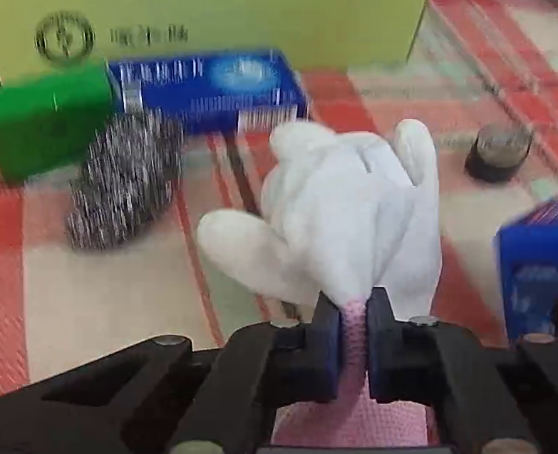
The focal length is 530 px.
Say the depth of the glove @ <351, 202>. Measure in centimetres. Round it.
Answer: 15 cm.
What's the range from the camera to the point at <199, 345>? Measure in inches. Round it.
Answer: 8 in.
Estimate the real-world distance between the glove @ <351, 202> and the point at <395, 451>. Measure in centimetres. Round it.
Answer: 10 cm.
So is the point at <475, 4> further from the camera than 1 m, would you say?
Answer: No.
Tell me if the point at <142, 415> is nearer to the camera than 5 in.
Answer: Yes.
